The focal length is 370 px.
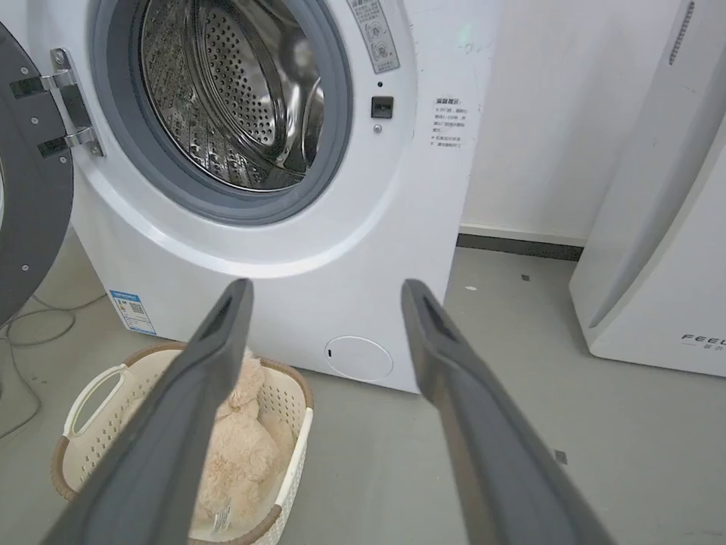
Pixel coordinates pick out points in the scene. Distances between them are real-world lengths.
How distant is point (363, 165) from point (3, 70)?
425 millimetres

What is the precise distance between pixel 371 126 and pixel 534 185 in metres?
0.632

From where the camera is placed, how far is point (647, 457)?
1.982 feet

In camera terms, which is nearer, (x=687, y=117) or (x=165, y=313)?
(x=687, y=117)

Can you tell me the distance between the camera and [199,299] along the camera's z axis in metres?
0.612

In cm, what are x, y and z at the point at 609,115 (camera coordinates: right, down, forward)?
(49.4, -31.7, 78.8)

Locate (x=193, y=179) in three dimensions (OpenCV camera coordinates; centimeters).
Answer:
(-25.8, -14.2, 53.7)

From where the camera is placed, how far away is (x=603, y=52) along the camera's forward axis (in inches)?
28.61

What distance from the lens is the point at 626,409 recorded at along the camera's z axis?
670 mm

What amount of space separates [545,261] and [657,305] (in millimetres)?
378

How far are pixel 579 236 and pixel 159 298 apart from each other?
3.149ft

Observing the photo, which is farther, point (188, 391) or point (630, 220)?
point (630, 220)

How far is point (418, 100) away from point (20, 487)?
30.85 inches

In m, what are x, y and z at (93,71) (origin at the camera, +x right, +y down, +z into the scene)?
(-0.341, -0.256, 0.424)

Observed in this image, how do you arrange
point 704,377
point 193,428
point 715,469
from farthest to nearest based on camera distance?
point 704,377 > point 715,469 > point 193,428

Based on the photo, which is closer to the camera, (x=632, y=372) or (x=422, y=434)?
(x=422, y=434)

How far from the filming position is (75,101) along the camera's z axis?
1.451 ft

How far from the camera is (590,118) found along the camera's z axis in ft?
2.618

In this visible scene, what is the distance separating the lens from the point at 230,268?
559 millimetres

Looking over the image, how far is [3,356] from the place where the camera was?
0.698 metres

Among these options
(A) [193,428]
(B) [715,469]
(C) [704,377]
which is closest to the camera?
(A) [193,428]

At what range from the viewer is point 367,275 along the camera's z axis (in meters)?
0.506

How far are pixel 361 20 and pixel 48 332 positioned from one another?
0.903 metres
